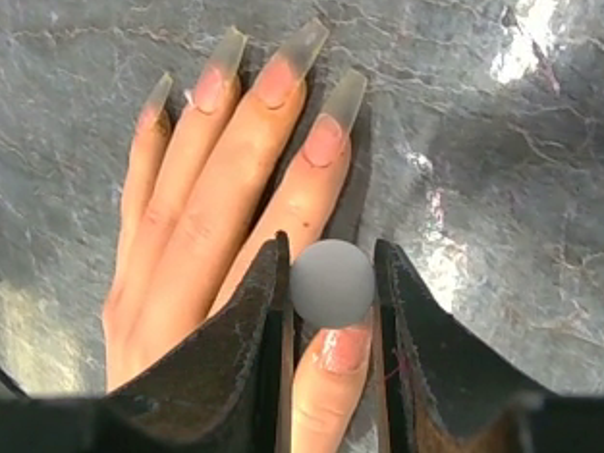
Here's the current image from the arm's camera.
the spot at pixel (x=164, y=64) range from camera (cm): 20.4
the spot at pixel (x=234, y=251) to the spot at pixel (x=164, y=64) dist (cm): 5.5
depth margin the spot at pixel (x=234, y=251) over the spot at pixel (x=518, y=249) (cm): 3.6
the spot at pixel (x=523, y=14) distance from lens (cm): 13.1
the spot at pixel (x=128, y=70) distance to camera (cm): 21.6
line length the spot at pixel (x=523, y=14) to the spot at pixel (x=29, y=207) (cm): 22.2
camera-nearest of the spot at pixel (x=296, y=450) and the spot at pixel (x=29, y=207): spot at pixel (x=296, y=450)
